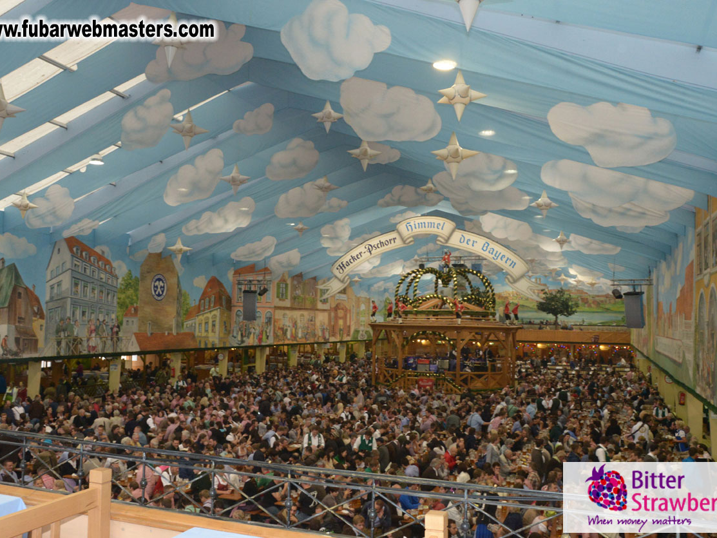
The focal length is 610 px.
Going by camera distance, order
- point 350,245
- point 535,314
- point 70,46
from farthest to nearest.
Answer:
point 535,314
point 350,245
point 70,46

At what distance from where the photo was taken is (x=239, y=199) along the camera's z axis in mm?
18470

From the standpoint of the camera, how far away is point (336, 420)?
12986mm

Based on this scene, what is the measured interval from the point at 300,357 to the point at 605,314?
22244 millimetres

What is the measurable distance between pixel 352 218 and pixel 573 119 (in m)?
17.3

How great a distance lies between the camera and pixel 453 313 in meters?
23.3

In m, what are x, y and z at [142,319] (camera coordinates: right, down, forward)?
(-7.49, 1.74, 21.20)

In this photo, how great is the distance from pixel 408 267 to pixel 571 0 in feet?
96.1

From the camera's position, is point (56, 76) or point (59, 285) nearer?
point (56, 76)

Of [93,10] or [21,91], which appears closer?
[93,10]

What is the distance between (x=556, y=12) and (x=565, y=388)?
17.5 metres

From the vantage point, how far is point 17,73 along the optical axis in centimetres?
1037

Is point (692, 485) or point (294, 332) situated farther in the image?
point (294, 332)

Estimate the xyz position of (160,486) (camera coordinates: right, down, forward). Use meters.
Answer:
(-2.69, 2.94, 8.27)

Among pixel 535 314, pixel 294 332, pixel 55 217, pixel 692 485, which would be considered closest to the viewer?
pixel 692 485

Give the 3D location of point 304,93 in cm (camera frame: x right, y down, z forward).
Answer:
(-112, -364, 1271)

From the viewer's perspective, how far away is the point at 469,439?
472 inches

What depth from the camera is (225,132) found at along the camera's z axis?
15.2 meters

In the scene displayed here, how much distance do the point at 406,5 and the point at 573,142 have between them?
3.13m

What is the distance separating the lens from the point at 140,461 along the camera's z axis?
5.64m

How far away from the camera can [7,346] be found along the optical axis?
52.3 feet

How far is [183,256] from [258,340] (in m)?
6.33

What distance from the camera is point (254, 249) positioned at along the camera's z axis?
23.2 m
